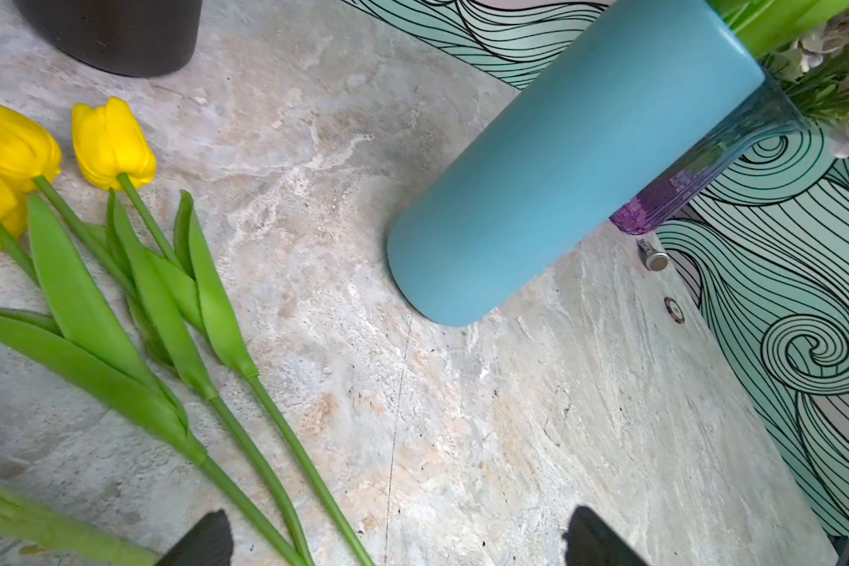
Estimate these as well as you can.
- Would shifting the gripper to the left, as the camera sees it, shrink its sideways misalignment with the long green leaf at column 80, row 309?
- Yes
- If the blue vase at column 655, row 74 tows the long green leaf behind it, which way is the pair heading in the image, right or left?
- Right
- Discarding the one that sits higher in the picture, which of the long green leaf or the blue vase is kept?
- The long green leaf
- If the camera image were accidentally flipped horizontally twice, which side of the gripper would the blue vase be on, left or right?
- Right
